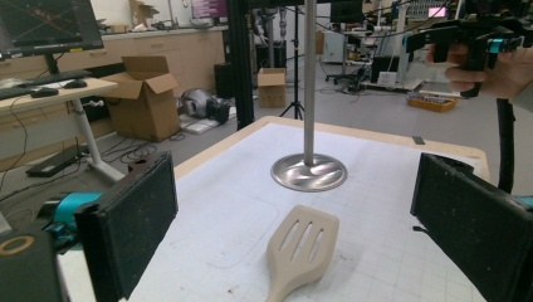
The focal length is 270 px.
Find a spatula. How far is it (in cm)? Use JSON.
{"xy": [301, 247], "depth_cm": 34.3}
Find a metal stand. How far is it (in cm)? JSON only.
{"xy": [308, 173], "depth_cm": 52.6}
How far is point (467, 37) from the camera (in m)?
0.377
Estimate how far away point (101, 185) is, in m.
1.737
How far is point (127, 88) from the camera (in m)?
2.104
